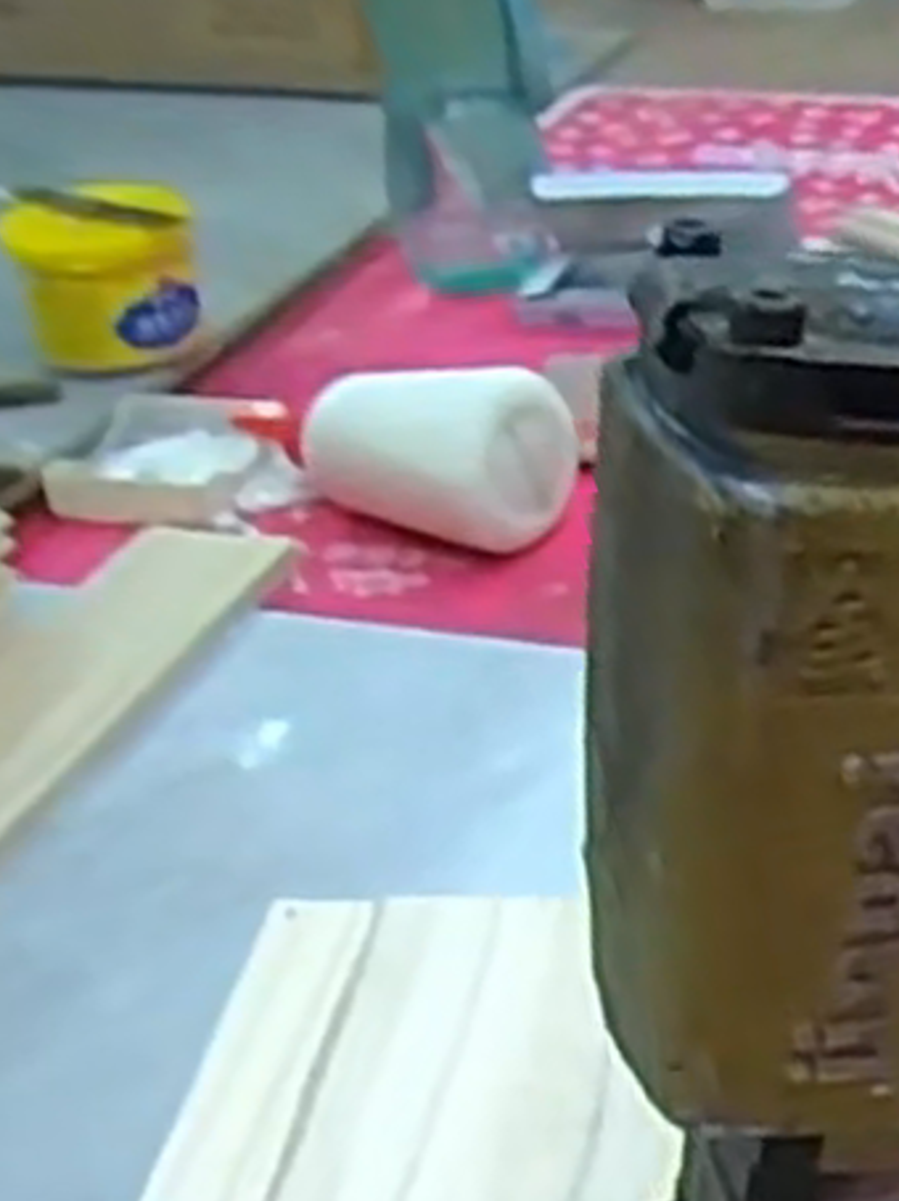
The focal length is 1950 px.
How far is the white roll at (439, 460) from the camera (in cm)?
72.3
